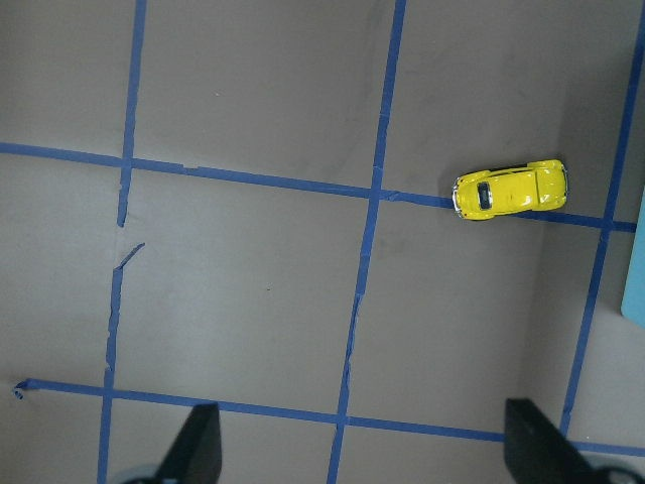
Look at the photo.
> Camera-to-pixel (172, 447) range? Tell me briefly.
The distance between the lens and pixel (172, 447) is 118 millimetres.
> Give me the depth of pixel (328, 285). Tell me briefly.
Pixel (328, 285) has a depth from the camera of 476 millimetres.
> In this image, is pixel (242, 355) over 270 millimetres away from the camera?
yes
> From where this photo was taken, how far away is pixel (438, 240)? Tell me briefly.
The camera depth at pixel (438, 240) is 473 millimetres.
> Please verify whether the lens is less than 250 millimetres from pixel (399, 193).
no
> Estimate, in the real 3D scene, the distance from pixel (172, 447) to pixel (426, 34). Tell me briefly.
The distance separating pixel (172, 447) and pixel (426, 34) is roughly 434 millimetres.
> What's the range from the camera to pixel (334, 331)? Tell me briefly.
Pixel (334, 331) lies at roughly 483 millimetres from the camera.
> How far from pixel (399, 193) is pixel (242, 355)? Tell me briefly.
The distance separating pixel (242, 355) and pixel (399, 193) is roughly 232 millimetres.
